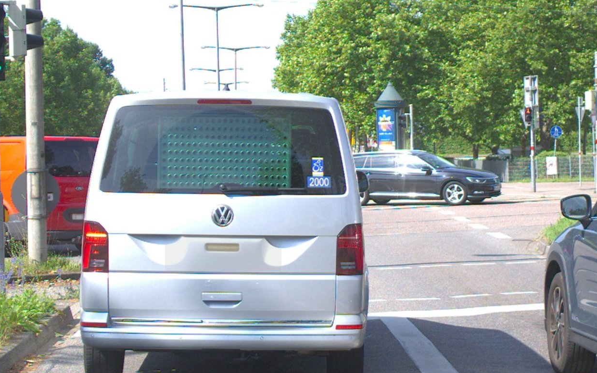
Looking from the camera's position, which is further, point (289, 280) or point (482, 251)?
point (482, 251)

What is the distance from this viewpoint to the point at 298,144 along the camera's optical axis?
33.1 feet

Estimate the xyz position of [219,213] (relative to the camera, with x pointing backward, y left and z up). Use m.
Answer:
(-10.19, 0.49, -0.17)

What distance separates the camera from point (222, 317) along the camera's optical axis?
981 cm

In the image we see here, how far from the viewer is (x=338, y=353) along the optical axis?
32.1 ft

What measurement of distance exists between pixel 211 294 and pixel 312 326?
0.63 meters

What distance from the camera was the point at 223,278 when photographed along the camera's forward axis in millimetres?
9870

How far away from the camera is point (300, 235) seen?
9895mm

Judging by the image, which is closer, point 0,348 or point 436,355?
point 0,348

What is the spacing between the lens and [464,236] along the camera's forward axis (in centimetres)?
2968

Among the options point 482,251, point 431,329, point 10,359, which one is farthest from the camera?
point 482,251

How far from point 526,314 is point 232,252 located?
22.8ft

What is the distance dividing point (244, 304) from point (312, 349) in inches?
19.3

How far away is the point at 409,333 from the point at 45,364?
3.59 m

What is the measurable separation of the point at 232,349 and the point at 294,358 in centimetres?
37

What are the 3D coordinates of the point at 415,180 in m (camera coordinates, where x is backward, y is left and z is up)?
(-43.91, -3.12, 0.15)

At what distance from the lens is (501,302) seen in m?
17.4

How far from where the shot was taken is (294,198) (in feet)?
32.1

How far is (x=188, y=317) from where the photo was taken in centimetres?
985

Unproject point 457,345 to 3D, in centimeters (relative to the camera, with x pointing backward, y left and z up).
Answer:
(-1346, -129, -129)

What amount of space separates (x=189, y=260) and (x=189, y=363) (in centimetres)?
68

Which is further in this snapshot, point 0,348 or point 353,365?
point 0,348

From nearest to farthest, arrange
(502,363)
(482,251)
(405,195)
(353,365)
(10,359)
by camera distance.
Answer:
(353,365) → (10,359) → (502,363) → (482,251) → (405,195)
